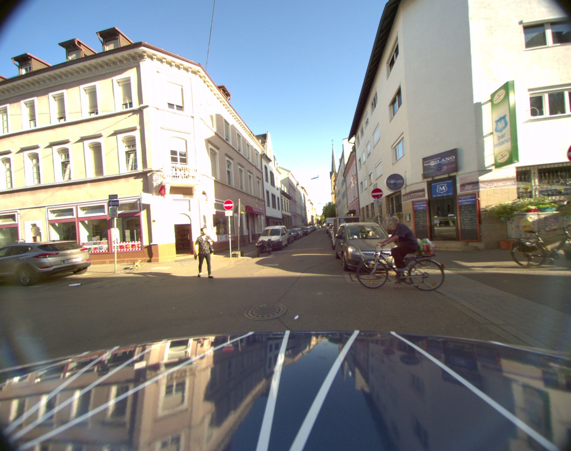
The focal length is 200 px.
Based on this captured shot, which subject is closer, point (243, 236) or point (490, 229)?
point (490, 229)

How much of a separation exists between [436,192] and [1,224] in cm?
2605

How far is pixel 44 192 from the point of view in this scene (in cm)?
1283

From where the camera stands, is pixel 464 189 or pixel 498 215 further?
pixel 464 189

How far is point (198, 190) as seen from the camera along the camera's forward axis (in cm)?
1183

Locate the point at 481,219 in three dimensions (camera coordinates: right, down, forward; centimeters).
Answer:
(808, -26, 837)

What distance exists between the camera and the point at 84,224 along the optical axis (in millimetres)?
12646

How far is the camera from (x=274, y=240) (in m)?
14.5

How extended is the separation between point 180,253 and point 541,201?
772 inches

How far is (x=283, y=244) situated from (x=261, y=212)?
21.9 ft

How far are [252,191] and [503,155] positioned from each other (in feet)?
61.1

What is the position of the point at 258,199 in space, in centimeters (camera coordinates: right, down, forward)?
(-310, -300, 2355)

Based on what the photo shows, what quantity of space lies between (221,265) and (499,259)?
37.0 ft

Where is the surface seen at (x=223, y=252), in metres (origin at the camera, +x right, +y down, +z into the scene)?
(-4.45, 1.93, 14.71)

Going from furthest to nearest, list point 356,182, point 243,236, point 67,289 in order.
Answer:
point 356,182 → point 243,236 → point 67,289

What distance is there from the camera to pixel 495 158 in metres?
8.30

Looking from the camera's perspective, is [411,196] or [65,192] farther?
[65,192]

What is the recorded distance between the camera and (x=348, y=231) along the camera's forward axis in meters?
7.46

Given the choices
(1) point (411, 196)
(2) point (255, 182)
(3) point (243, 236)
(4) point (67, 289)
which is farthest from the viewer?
(2) point (255, 182)

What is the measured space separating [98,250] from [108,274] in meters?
3.74

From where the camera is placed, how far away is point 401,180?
1125cm

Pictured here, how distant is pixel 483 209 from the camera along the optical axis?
8.36 metres

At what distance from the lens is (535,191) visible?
830 cm
